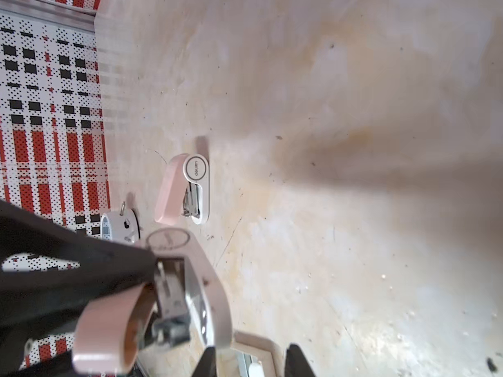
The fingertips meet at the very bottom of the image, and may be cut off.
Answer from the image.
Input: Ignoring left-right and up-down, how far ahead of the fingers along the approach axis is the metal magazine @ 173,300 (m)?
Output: Approx. 0.017 meters.
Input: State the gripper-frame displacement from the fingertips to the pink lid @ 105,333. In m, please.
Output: 0.045 meters to the left, 0.014 meters up and 0.001 meters forward, relative to the hand.
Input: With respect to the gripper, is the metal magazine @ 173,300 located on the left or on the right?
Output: Left, as far as I can tell.
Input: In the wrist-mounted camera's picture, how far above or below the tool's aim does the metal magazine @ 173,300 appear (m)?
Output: Go 0.012 meters up.
